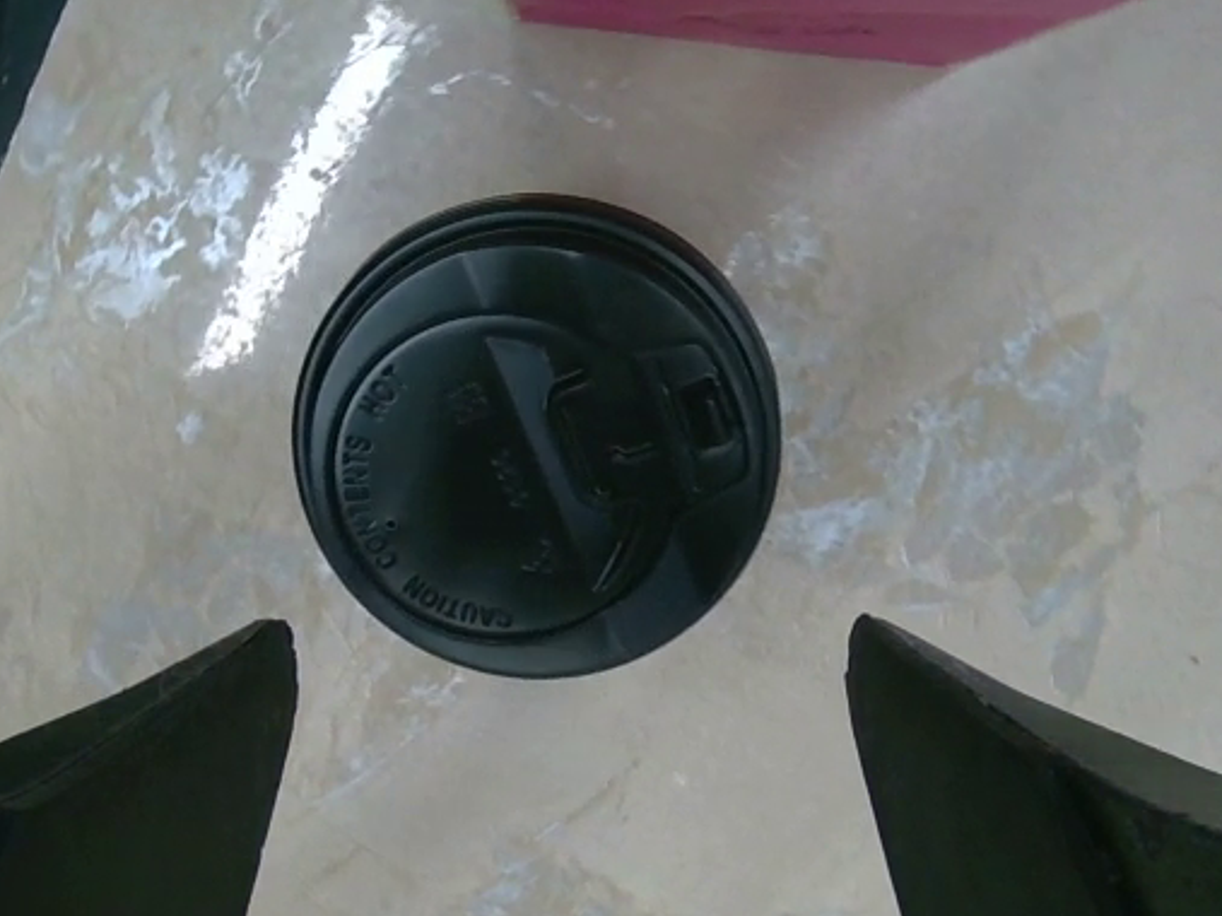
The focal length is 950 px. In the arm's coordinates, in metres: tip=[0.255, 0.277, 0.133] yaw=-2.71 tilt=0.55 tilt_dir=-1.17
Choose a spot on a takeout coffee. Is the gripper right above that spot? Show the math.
Takeout coffee: pixel (536, 471)
Spot straight below the gripper: (568, 585)
Error right in the picture ≈ -0.006 m
Error up in the picture ≈ 0.021 m
Picture right, in the arm's axes = (cos(yaw), sin(yaw)) = (cos(-2.71), sin(-2.71)) = (-0.908, -0.418)
Picture up, in the arm's axes = (-sin(yaw), cos(yaw)) = (0.418, -0.908)
Move = error right × picture right + error up × picture up = -0.006 × (-0.908, -0.418) + 0.021 × (0.418, -0.908) = (0.014, -0.017) m
New position = tip + move = (0.255, 0.277) + (0.014, -0.017) = (0.269, 0.260) m
Length of the move = √(0.014² + (-0.017)²) = 0.022 m
Lined up (within 0.02 m)? 0.022 ≥ 0.02, so no
